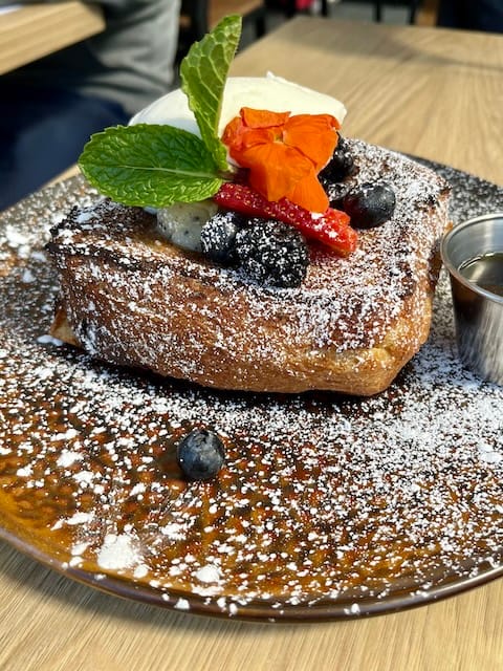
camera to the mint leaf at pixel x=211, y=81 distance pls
0.296 m.
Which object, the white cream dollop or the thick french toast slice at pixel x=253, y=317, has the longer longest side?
The thick french toast slice.
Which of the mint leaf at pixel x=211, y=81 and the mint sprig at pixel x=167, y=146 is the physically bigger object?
The mint sprig.
